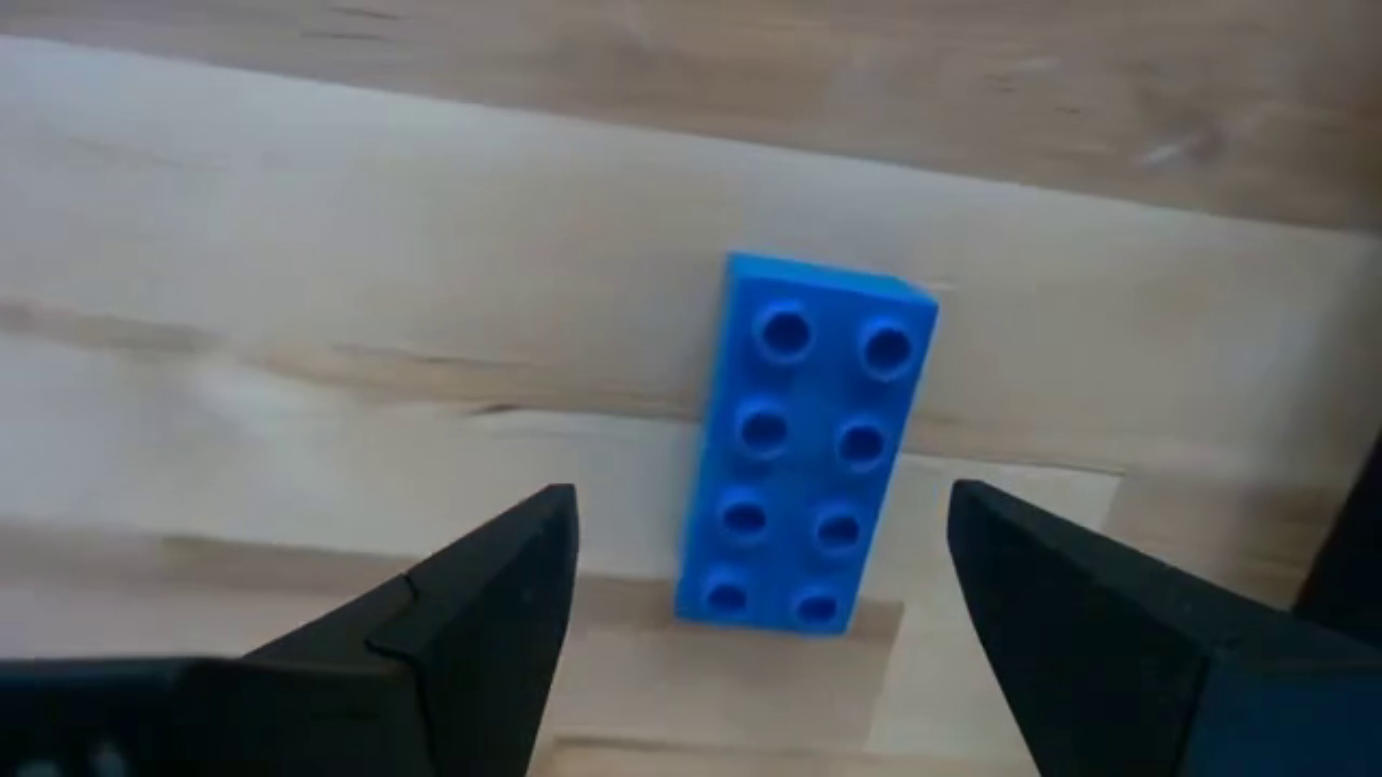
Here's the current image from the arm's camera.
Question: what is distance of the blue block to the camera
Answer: 128 mm

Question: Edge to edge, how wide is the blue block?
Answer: 36 mm

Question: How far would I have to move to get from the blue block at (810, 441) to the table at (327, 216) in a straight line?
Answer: 95 mm

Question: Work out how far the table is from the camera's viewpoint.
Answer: 123 mm

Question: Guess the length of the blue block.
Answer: 73 mm

